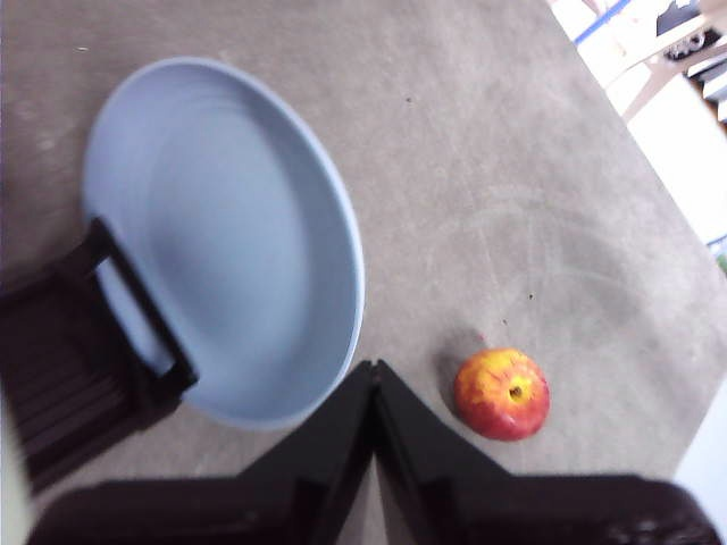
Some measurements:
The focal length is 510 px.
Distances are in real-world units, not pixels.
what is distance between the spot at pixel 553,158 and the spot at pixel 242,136 Approximately 46.3 cm.
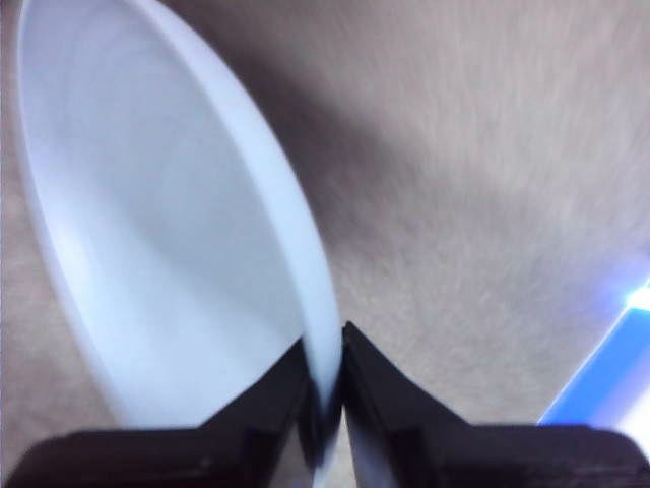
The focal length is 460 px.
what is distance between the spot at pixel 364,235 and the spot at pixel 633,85 Approximately 13.8 cm.
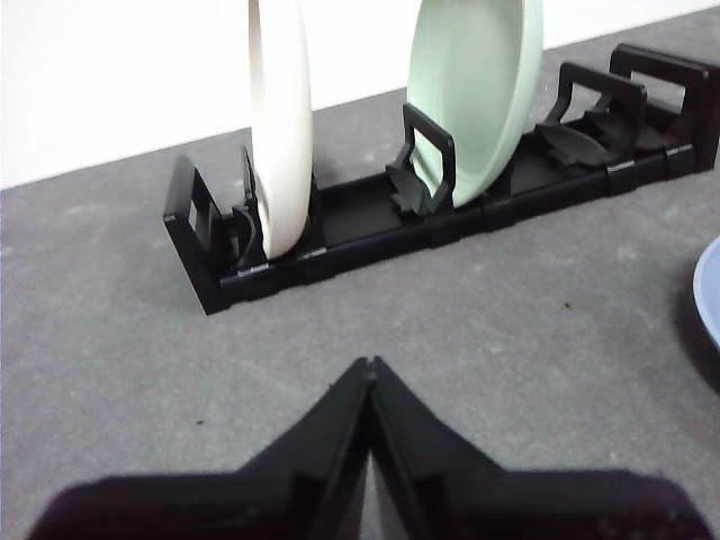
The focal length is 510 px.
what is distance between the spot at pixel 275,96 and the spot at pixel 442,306 Approximately 15.9 cm.
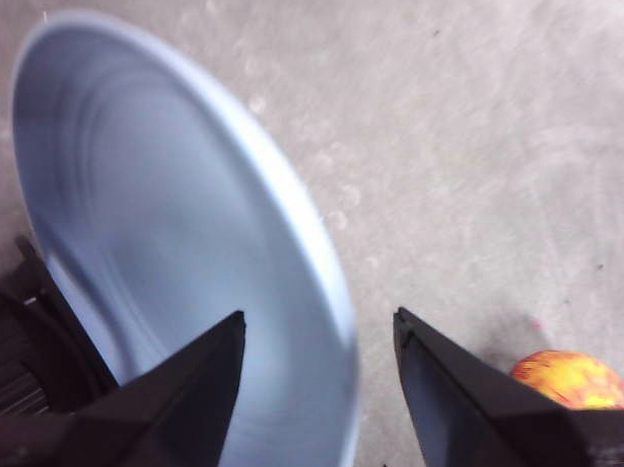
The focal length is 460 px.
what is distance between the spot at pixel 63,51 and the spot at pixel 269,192 Approximately 9.7 cm.
